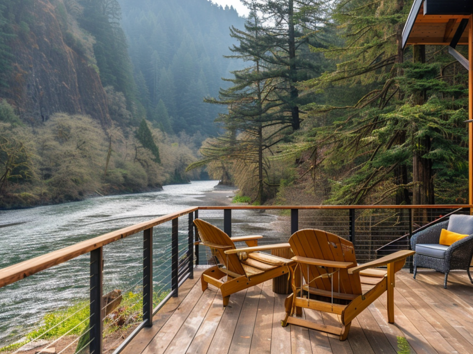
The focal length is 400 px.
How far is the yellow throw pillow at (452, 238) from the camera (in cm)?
439.8
